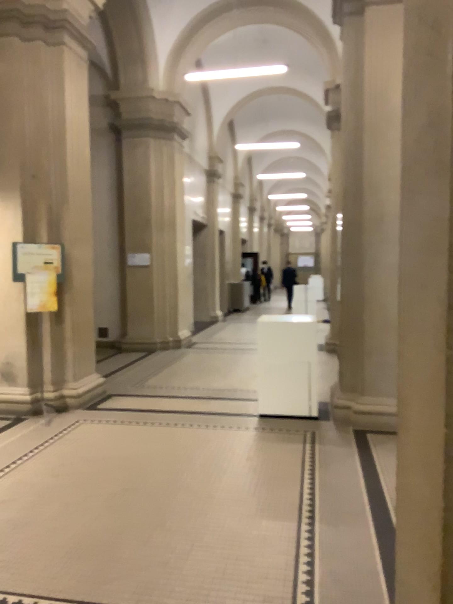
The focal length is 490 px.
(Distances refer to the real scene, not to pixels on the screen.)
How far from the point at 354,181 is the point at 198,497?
324 centimetres

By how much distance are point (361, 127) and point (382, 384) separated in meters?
2.51

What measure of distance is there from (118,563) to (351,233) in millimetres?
3546

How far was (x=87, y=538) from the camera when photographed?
2.80 meters

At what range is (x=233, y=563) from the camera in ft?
8.34

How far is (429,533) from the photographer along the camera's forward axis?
1.02 meters

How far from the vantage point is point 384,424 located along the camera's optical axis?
4.48 meters

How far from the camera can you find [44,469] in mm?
3715

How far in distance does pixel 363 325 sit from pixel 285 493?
2027 millimetres

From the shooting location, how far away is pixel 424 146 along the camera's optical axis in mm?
1044

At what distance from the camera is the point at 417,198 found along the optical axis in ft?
3.72

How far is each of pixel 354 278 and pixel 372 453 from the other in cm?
167

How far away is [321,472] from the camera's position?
144 inches

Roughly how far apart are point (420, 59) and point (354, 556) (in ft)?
7.94

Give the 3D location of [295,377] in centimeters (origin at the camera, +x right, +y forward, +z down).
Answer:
(70, 498, 83)

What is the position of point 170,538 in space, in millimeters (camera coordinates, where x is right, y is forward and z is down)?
(-314, 2791, 1370)

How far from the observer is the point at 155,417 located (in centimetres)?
493

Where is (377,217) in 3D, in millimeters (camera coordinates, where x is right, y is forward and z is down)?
(1433, 4660, -738)
